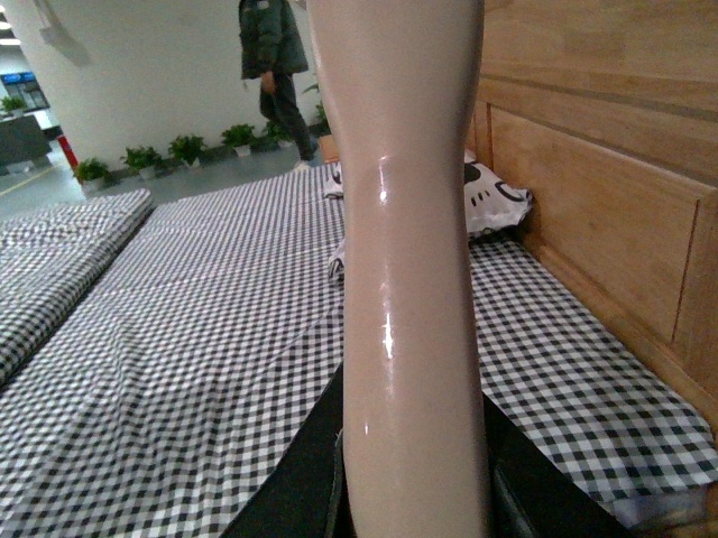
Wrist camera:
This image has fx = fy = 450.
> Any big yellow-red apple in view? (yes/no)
no
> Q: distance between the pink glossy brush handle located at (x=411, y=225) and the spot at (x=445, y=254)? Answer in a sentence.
The straight-line distance between the pink glossy brush handle located at (x=411, y=225) and the spot at (x=445, y=254) is 0.008 meters.
